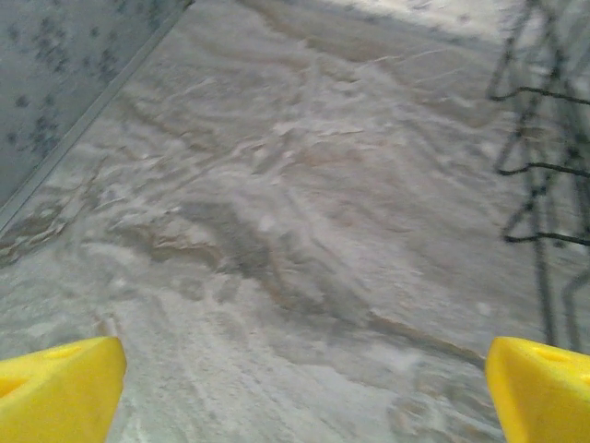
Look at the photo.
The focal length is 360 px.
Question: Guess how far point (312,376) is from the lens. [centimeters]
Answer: 23.5 cm

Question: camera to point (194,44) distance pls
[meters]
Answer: 0.401 m

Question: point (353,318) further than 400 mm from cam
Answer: nope

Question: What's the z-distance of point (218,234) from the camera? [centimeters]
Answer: 28.1 cm

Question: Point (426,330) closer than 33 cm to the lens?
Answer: yep

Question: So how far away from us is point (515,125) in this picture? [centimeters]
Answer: 38.2 cm

